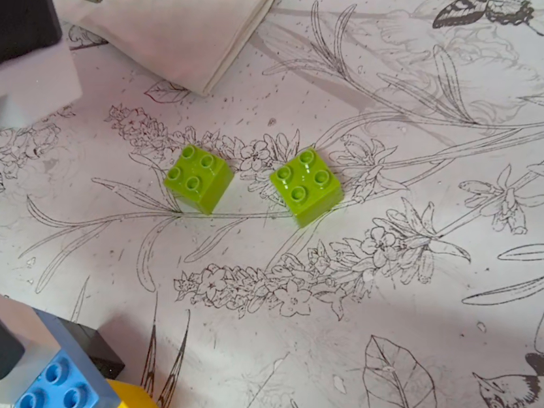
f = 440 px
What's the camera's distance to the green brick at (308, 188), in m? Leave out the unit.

0.25

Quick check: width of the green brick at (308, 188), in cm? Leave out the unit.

3

